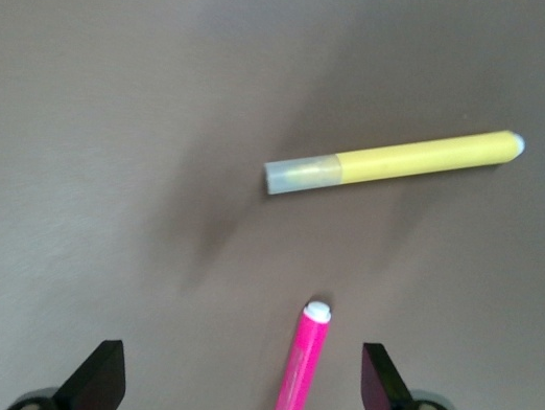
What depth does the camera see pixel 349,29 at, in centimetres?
It's 19 centimetres away.
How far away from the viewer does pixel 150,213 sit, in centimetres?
Looks like 20 centimetres.
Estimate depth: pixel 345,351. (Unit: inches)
Roughly 9 inches from the viewpoint.
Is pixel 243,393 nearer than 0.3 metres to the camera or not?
yes
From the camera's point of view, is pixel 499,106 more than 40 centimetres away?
no
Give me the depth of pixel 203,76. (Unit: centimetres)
Roughly 19 centimetres.
